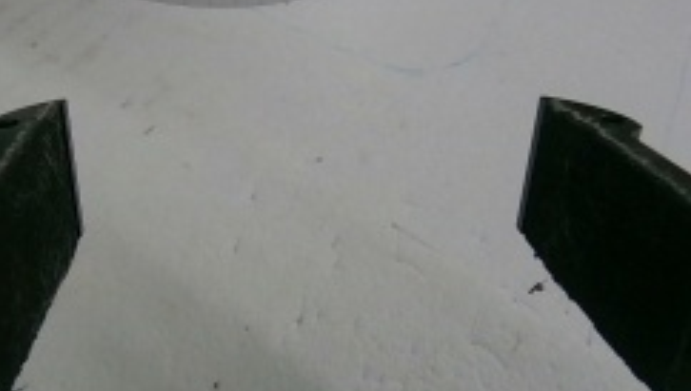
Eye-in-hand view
Operator: Compute the depth of the spot at (552, 206) in camera coordinates. Measure in centimetres. Roughly is fine.
Robot: 11
Operator: The spot at (495, 198) and the spot at (575, 7): which one is nearer to the camera?
Robot: spot at (495, 198)
Operator: Measured from the camera, is the spot at (652, 298) farther than the spot at (89, 55)? (yes/no)
Robot: No
Operator: Who is nearer to the camera, the spot at (47, 375) or the spot at (121, 141)?
Robot: spot at (47, 375)
Operator: how far apart the spot at (89, 55) and the spot at (552, 206)
Measure in centimetres. Roughly is fine.
Robot: 17
